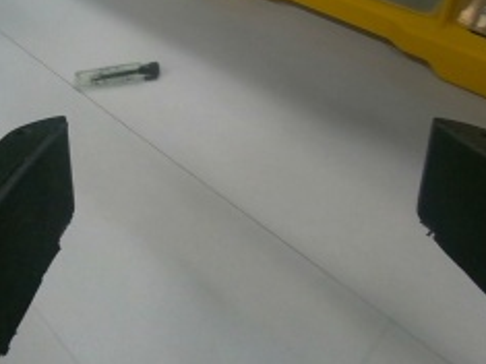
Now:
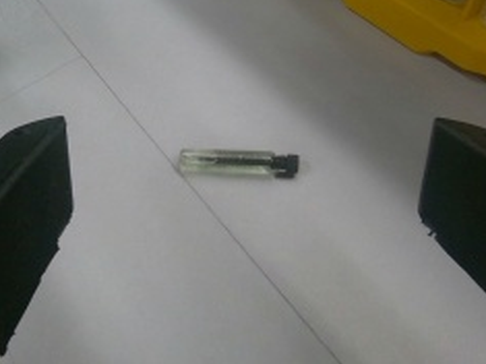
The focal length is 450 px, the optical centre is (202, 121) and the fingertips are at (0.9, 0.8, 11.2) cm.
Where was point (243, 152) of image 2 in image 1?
[119, 66]
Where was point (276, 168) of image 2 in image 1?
[143, 72]
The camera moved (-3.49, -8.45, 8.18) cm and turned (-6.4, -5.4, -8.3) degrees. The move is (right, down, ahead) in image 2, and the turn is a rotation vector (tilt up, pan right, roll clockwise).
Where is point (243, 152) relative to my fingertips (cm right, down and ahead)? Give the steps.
Same point in image 1: (119, 66)
Lens distortion: small
With the camera's turn undone = (119, 66) rotated by (6.4, 5.4, 8.3) degrees = (173, 7)
Parallax in y = 7 - 152 = -145 px
Pixels from centre = 7 - 121 = -114 px
Depth = (focal length * move down - pixels from centre * move ahead) / parallax = (450 * (-8.45) - (-114) * 8.18) / (-145) = (-3802.5 - (-932.52)) / (-145) = -2869.98 / (-145) = 19.8 cm
Right of the camera = (x - centre x) * depth / focal length = (243 - 202) * 19.8 / 450 = 1.8 cm
Down from the camera = (y - centre y) * depth / focal length = (152 - 121) * 19.8 / 450 = 1.4 cm
From the fingertips = (right, down, depth) - fingertips = (1.8, 1.4, 19.8) - (0.9, 0.8, 11.2) = (0.9, 0.6, 8.6) cm
Between the fingers? no
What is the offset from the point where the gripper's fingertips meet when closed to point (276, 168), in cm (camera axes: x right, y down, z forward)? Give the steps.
Same point in image 1: (143, 72)
Lens distortion: small
With the camera's turn undone = (143, 72) rotated by (6.4, 5.4, 8.3) degrees = (196, 16)
Parallax in y = 16 - 168 = -152 px
Pixels from centre = 16 - 121 = -105 px
Depth = (focal length * move down - pixels from centre * move ahead) / parallax = (450 * (-8.45) - (-105) * 8.18) / (-152) = (-3802.5 - (-858.9)) / (-152) = -2943.6 / (-152) = 19.4 cm
Right of the camera = (x - centre x) * depth / focal length = (276 - 202) * 19.4 / 450 = 3.2 cm
Down from the camera = (y - centre y) * depth / focal length = (168 - 121) * 19.4 / 450 = 2.0 cm
From the fingertips = (right, down, depth) - fingertips = (3.2, 2.0, 19.4) - (0.9, 0.8, 11.2) = (2.3, 1.2, 8.2) cm
Between the fingers? no
